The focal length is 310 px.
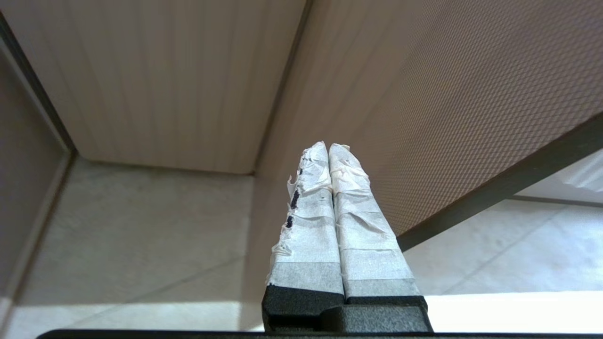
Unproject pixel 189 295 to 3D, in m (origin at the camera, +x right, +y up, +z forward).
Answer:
(-0.258, -0.287, 0.705)

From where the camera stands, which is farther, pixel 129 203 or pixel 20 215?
pixel 129 203

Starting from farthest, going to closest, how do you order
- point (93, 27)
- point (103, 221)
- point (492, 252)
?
point (492, 252) → point (103, 221) → point (93, 27)

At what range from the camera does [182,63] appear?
1.701ft

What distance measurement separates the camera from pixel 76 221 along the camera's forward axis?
712 millimetres

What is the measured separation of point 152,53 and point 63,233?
0.488 metres

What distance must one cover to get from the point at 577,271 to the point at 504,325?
1.467ft

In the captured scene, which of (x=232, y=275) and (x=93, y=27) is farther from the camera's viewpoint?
(x=232, y=275)

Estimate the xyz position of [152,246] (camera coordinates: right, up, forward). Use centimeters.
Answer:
(-35.8, -17.8, 73.5)

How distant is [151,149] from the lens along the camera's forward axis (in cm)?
72.8

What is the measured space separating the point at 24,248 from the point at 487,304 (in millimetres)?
1201

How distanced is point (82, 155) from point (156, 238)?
26.9cm

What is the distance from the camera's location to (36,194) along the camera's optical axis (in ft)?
2.111

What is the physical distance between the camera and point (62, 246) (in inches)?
26.61

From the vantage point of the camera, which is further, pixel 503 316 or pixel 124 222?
pixel 503 316

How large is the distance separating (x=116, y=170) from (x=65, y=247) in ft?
0.715

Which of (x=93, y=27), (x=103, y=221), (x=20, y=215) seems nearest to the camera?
(x=93, y=27)

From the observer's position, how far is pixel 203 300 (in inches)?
27.90

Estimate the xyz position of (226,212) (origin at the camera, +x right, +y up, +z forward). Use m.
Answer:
(-0.202, -0.109, 0.837)

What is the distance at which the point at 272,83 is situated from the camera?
57.5cm

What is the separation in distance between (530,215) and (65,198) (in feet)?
5.070

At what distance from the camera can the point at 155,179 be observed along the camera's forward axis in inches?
32.35

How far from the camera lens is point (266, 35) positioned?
484 mm
